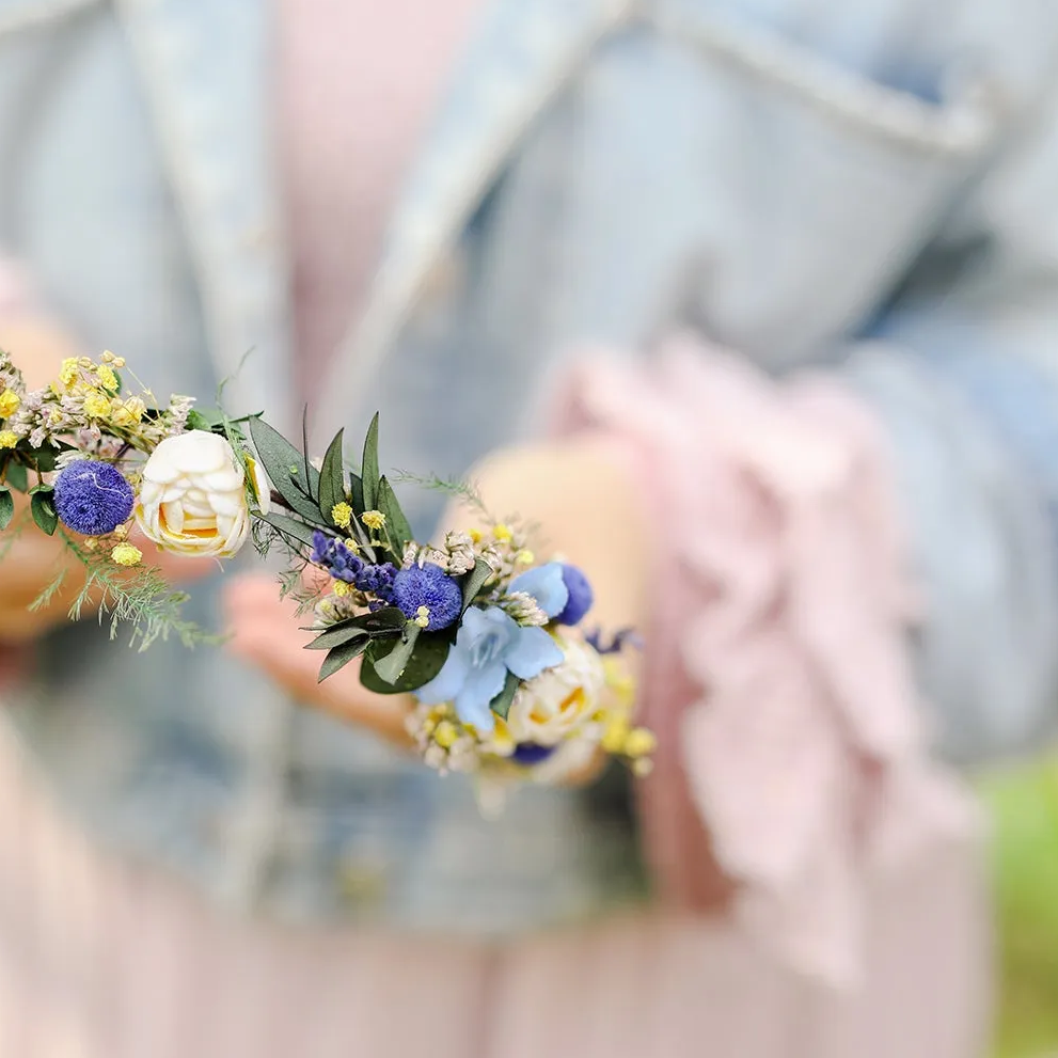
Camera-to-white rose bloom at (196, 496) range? From the viewpoint of this photo, the white rose bloom at (196, 496) is 416mm away.
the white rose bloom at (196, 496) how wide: The breadth of the white rose bloom at (196, 496) is about 22mm.
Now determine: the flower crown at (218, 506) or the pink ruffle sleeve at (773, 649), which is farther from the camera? Out of the flower crown at (218, 506) and the pink ruffle sleeve at (773, 649), the one further from the camera is the pink ruffle sleeve.
